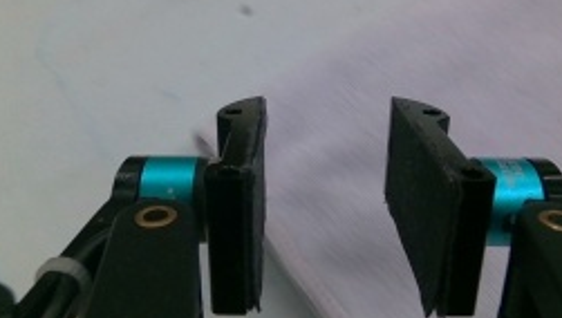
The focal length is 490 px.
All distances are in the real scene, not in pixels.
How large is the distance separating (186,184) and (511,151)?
0.506ft

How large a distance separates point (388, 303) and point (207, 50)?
5.23 inches

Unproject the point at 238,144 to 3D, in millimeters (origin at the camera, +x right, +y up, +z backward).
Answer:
(-7, 3, -84)

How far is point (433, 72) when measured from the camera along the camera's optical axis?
21.1 cm

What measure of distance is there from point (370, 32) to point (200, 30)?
8.1 centimetres

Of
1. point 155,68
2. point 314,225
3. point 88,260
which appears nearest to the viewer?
point 88,260

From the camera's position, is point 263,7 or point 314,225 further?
point 263,7

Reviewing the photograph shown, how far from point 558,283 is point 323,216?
0.405 feet

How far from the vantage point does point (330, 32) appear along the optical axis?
0.738 feet

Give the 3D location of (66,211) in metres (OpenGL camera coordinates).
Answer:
(-0.082, -0.020, -0.188)

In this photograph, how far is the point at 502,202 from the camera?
0.079 metres

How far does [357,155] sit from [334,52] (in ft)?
0.176

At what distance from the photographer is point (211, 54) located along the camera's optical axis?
22.1 centimetres

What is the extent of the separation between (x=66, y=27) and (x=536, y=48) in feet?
0.729

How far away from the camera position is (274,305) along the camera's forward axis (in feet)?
0.554

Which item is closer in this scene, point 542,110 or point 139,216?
point 139,216

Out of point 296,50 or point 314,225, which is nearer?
point 314,225

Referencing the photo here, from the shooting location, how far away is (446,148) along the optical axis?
8.5 centimetres

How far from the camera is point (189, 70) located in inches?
8.57

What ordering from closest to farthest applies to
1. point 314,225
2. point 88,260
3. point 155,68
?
point 88,260 < point 314,225 < point 155,68

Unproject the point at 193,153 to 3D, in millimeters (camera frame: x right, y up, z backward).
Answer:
(-35, 3, -197)

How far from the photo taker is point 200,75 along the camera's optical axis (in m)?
0.216

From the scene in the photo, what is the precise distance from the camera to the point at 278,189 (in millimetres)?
189
